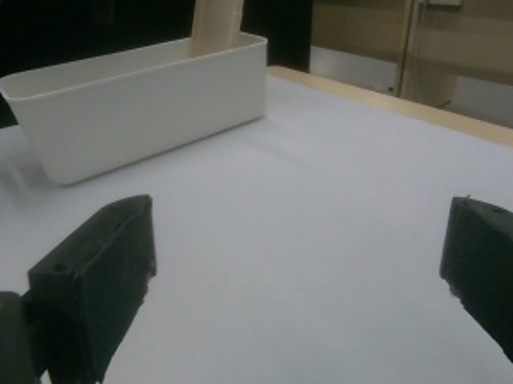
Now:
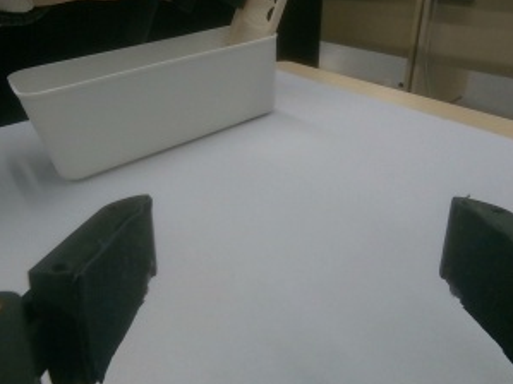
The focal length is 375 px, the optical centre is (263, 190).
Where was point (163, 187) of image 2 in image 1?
[157, 191]
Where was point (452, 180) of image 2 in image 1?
[442, 184]
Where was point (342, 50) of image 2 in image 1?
[332, 55]
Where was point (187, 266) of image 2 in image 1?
[180, 270]
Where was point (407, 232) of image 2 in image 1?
[398, 235]
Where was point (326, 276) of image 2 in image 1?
[319, 279]
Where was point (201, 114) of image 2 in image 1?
[193, 118]
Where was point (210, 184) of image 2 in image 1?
[202, 188]
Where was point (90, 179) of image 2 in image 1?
[81, 183]
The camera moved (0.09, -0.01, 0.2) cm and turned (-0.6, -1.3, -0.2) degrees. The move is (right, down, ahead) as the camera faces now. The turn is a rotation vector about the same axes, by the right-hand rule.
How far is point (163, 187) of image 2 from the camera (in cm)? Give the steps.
Match in image 1: (157, 191)
Lens distortion: small
With the camera's turn undone = (157, 191) rotated by (0.6, 1.3, 0.2) degrees = (166, 187)
Shift in x = 166 - 163 = 3 px, too small to triangulate
Depth by eye ≈ 36.4 cm
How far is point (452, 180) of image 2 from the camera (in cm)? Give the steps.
Match in image 1: (442, 184)
Lens distortion: small
With the camera's turn undone = (442, 184) rotated by (0.6, 1.3, 0.2) degrees = (453, 181)
Shift in x = 453 - 452 = 1 px, too small to triangulate
Depth by eye ≈ 35.8 cm
